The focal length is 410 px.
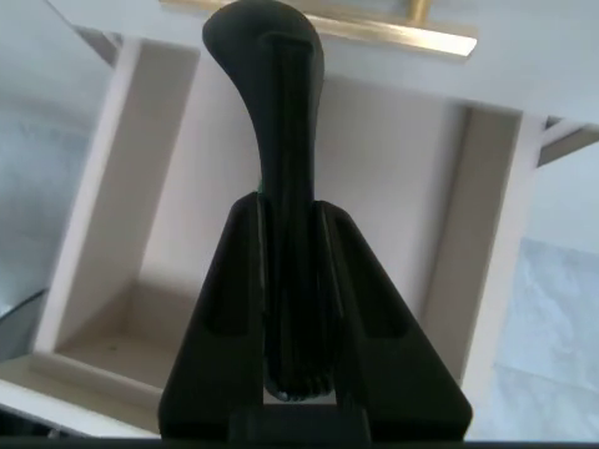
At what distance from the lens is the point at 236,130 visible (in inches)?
18.03

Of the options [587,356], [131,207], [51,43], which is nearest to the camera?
[51,43]

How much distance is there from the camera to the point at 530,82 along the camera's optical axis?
0.762ft

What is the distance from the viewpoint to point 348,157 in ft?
1.508

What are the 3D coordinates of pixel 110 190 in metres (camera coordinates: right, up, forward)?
(-0.168, 0.030, 0.346)

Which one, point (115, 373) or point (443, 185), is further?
point (443, 185)

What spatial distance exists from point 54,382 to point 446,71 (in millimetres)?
364

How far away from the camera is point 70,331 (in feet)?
1.104

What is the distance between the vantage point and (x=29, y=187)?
36.46 inches

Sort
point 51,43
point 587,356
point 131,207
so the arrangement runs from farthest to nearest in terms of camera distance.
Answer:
point 587,356
point 131,207
point 51,43

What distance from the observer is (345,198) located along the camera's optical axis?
46.1cm

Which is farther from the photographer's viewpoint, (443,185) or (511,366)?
(511,366)

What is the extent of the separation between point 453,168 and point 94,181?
0.364 metres

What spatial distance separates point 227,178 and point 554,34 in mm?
337

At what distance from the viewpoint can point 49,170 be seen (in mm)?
925

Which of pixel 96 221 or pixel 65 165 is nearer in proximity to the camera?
pixel 96 221

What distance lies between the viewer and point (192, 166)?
0.460 m

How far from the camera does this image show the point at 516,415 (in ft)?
2.619

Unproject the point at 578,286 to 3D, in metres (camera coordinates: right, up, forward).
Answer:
(0.521, -0.116, 0.817)

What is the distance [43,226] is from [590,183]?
40.29 inches

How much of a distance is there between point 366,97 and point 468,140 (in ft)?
0.383

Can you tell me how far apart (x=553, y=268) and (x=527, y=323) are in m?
0.116

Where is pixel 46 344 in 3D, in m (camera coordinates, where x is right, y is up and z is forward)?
(-0.209, -0.100, 0.316)
